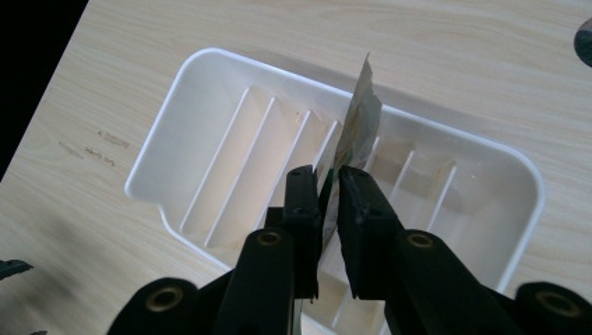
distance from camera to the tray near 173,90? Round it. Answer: ~22cm
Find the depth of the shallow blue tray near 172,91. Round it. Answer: I don't see any shallow blue tray in this image.
